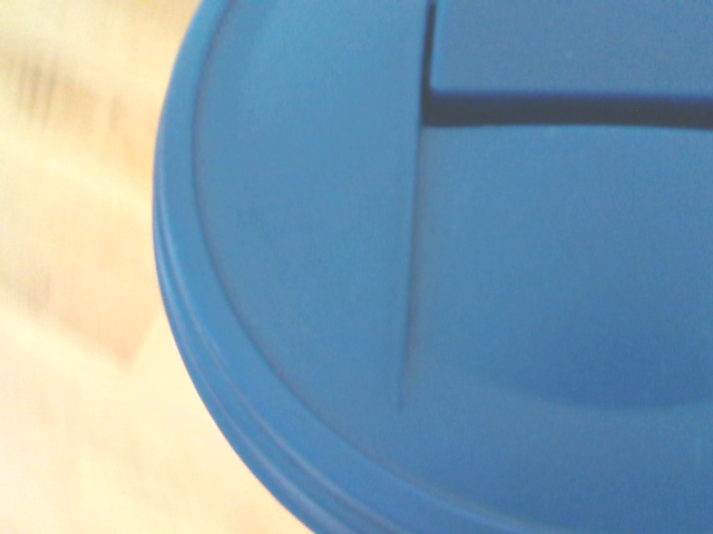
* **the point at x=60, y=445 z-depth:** 40.6cm.
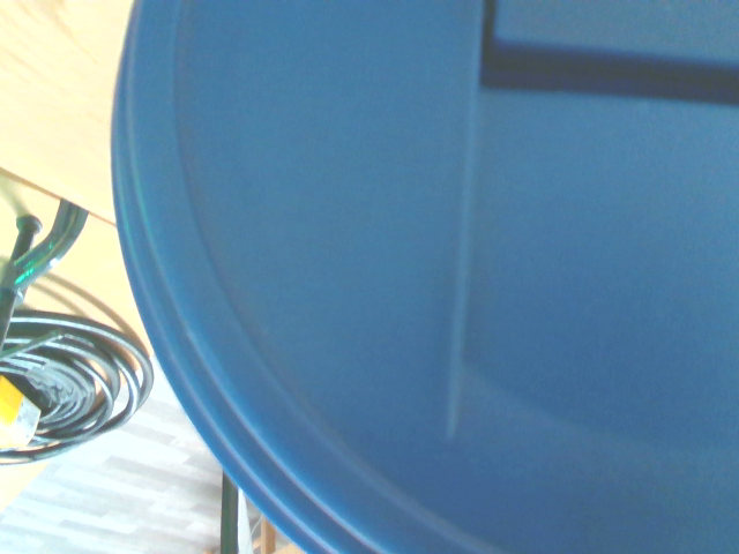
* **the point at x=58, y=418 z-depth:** 71.1cm.
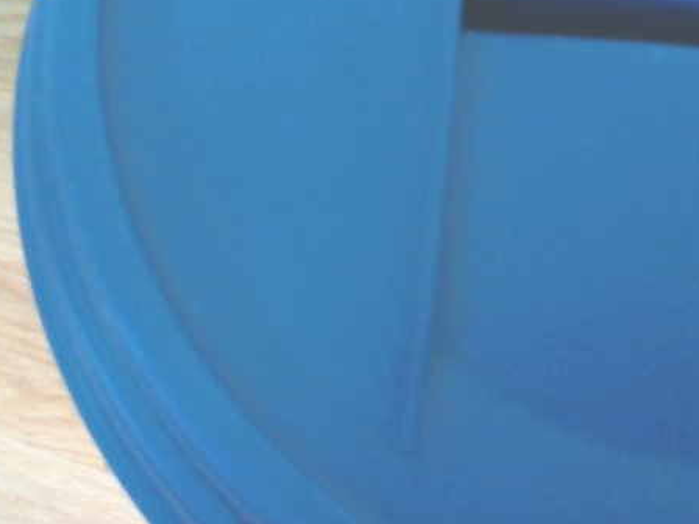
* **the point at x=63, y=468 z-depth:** 27.7cm.
